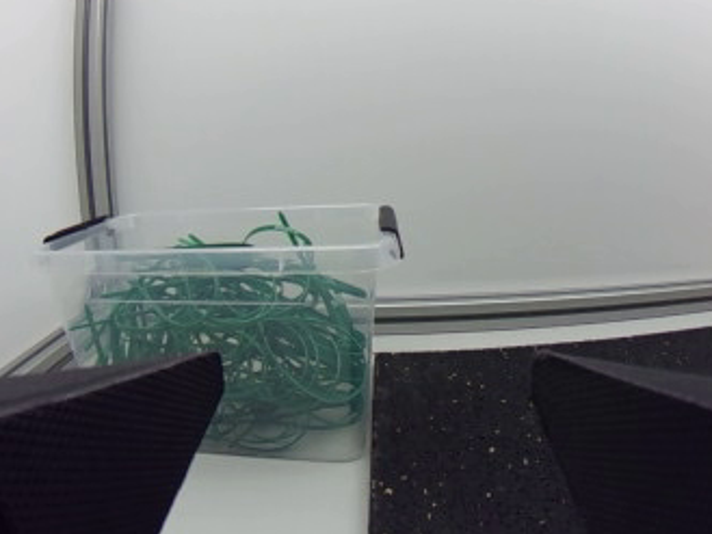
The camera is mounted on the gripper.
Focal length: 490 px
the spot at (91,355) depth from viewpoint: 34.5 centimetres
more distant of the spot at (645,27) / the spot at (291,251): the spot at (645,27)
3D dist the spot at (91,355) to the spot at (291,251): 19.5 centimetres
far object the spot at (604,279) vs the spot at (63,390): the spot at (604,279)
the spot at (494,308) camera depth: 60.0 centimetres
